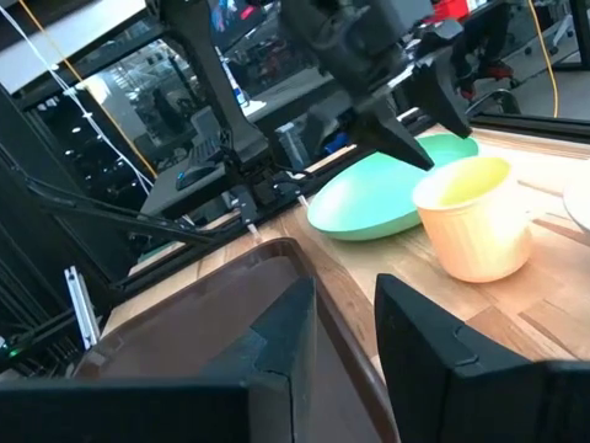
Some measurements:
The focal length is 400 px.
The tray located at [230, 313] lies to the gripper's left.
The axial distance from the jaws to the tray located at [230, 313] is 354 millimeters.
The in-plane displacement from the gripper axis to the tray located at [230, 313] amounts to 109 millimeters left and 243 millimeters down.
